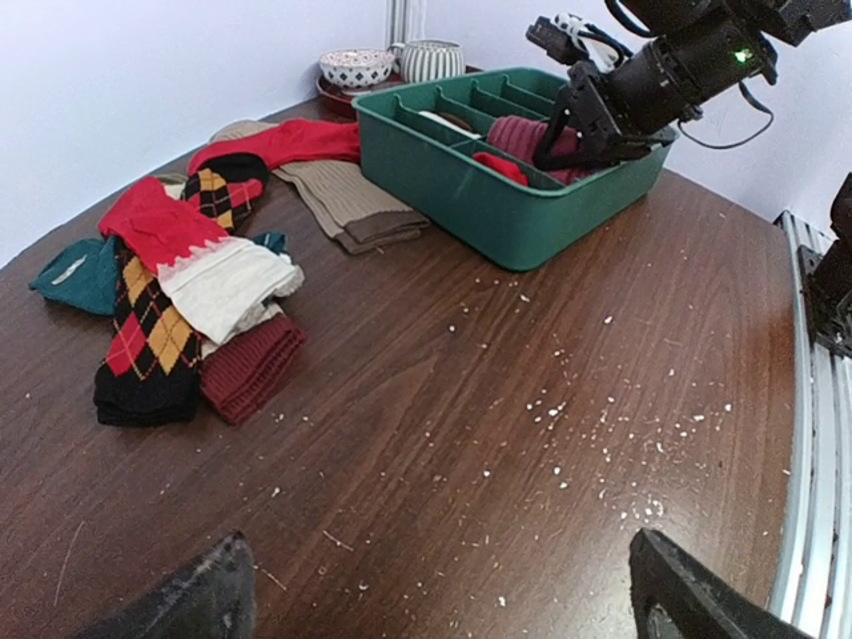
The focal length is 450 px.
Could you estimate how far the argyle sock at x=147, y=338 is from the fingertips of the gripper?
(1) 57 cm
(2) 26 cm
(3) 123 cm

(2)

